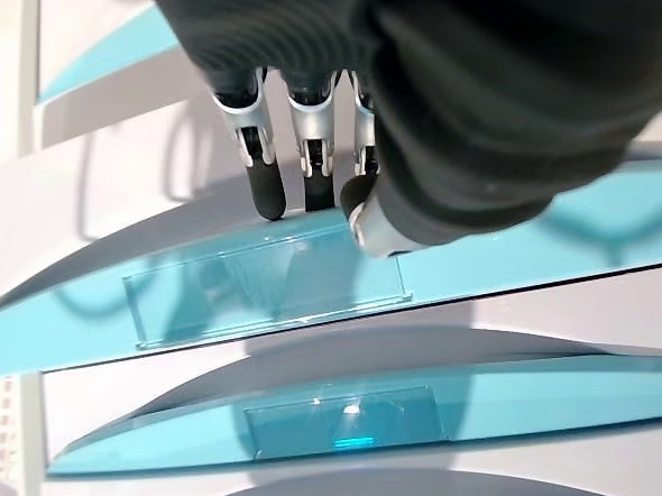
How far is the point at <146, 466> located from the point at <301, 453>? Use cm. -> 7.1 cm
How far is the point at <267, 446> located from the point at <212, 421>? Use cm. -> 2.7 cm
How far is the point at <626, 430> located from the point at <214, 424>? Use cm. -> 16.2 cm
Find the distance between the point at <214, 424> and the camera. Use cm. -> 14.9 cm
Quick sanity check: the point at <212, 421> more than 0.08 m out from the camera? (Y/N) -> Y
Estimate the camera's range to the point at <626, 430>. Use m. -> 0.120 m
